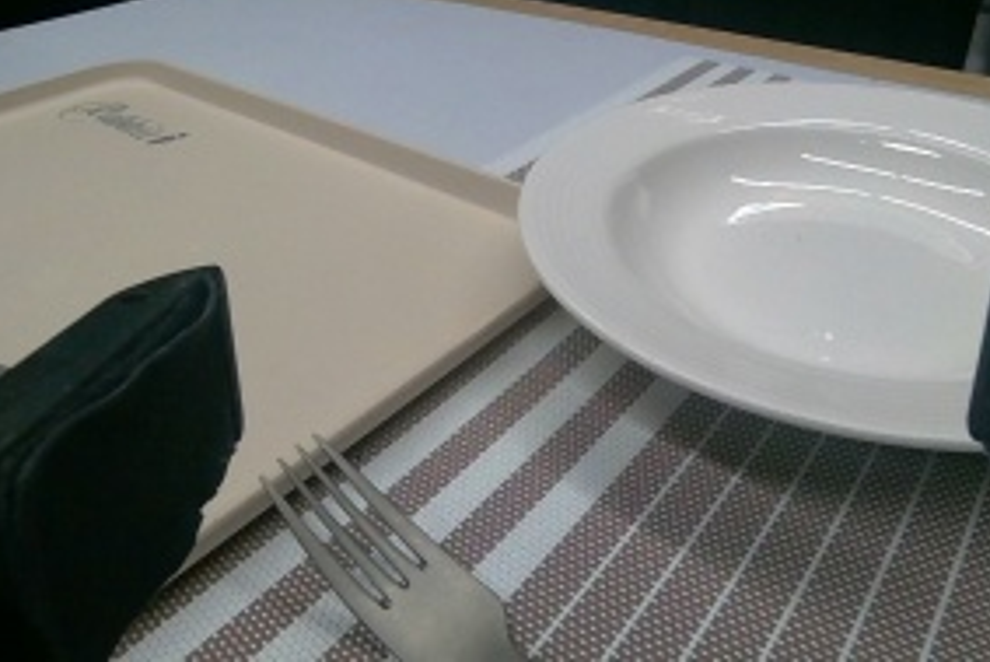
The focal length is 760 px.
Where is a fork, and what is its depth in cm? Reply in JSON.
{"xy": [407, 590], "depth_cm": 17.0}
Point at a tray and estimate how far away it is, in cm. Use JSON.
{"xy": [117, 176], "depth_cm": 36.1}
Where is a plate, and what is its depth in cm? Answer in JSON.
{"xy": [774, 229], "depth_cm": 28.6}
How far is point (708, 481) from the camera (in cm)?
19.5
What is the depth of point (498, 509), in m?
0.19
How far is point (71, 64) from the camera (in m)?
0.53
